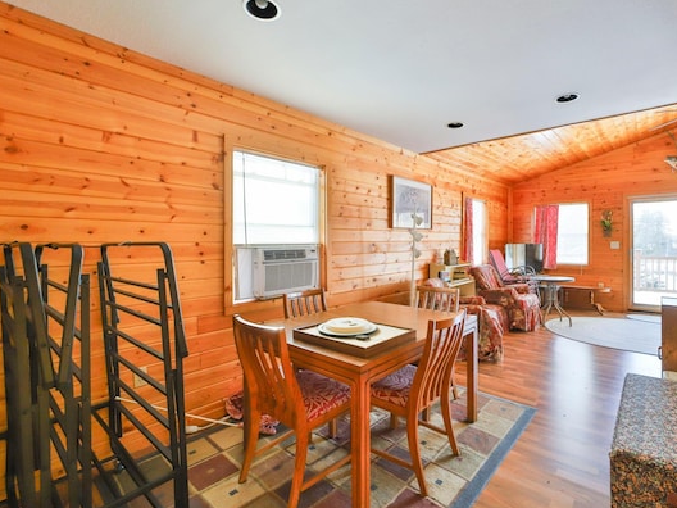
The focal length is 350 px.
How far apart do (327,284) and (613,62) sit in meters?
2.70

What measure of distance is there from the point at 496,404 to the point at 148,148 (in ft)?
10.1

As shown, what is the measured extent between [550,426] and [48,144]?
3529mm

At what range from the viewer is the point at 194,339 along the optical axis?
101 inches

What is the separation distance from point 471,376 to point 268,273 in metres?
1.72

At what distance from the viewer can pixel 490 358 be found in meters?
3.68

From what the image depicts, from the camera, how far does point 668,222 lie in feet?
18.1

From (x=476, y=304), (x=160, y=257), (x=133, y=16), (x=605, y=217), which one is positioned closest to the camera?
(x=133, y=16)

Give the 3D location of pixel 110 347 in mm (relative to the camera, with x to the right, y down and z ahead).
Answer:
(-1244, 513, 2064)

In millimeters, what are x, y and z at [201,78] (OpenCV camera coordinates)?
(-931, -1209, 2536)

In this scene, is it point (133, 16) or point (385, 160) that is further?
point (385, 160)

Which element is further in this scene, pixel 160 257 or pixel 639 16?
pixel 160 257

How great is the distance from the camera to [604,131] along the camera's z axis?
192 inches

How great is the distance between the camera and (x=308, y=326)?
7.31 feet

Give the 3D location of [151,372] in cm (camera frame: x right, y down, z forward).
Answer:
(-118, 76, 238)

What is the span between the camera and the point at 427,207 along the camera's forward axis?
471cm

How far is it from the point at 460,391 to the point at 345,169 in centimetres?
235

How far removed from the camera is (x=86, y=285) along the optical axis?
135 cm

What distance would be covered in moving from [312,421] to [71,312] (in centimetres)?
108

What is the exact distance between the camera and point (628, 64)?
214 cm

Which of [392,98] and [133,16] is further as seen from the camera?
[392,98]

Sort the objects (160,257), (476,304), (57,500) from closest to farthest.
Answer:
(57,500)
(160,257)
(476,304)

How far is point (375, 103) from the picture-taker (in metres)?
2.94
